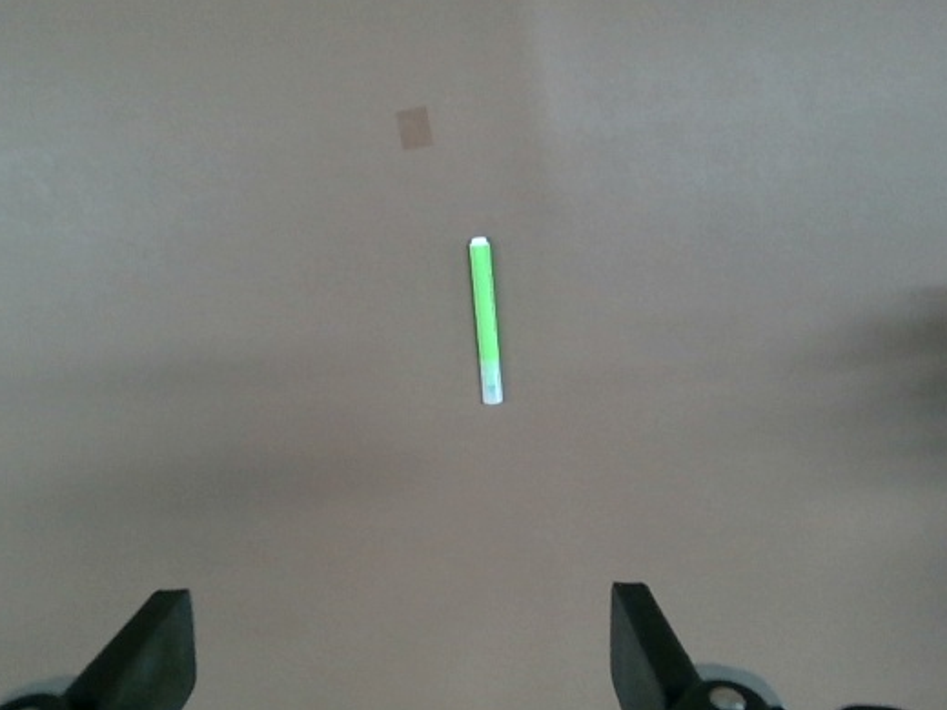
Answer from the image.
Operator: How far do the arm's fingertips sit from the green pen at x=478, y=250?
Robot: Around 0.41 m to the green pen.
